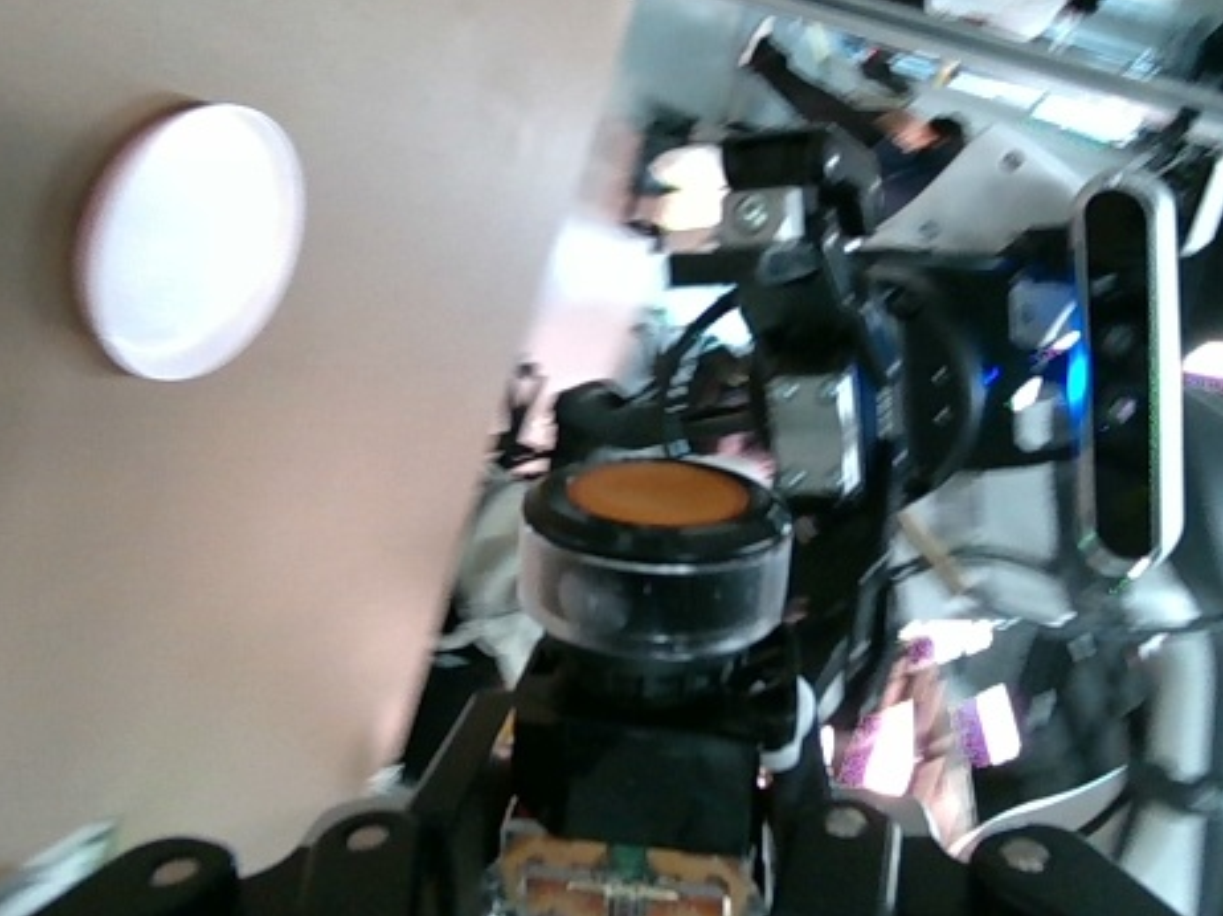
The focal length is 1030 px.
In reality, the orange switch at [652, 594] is 33 mm wide.
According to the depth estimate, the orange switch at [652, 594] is 120 mm from the camera.
